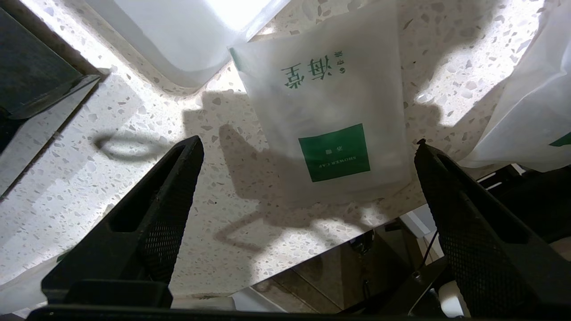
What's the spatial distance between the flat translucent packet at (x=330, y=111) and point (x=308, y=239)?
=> 10.1 centimeters
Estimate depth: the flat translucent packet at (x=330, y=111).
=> 12.5 centimeters
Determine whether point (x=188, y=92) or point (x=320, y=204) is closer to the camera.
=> point (x=188, y=92)
